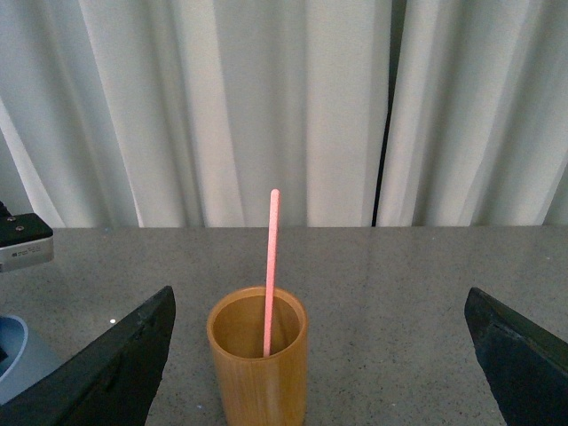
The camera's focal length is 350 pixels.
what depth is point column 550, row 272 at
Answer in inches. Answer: 21.1
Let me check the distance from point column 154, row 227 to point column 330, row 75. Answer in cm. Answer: 41.8
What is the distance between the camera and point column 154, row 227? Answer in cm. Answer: 67.2
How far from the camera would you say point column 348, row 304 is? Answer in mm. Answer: 482
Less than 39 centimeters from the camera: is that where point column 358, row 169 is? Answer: No.
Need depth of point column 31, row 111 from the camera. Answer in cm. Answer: 54.4
